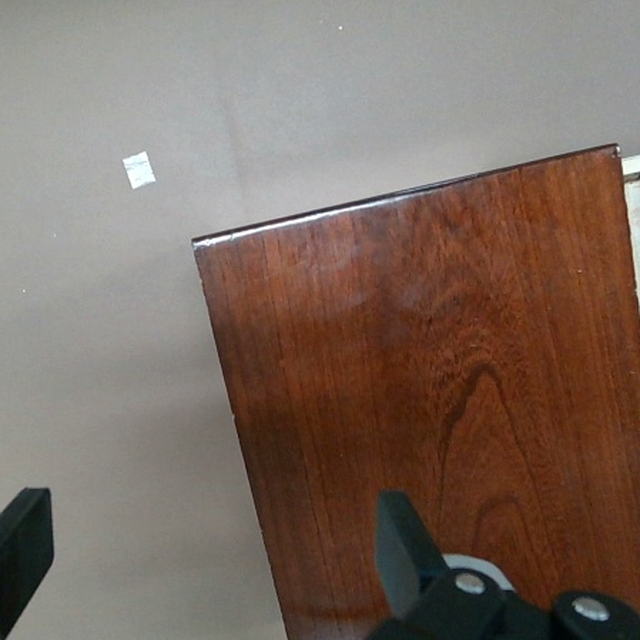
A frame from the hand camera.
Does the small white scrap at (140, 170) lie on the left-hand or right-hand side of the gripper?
Left, no doubt.
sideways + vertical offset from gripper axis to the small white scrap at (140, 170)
It's 8.9 centimetres left and 15.8 centimetres up in the gripper's frame.
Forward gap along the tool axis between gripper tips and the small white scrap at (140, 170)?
Still 37.9 centimetres.
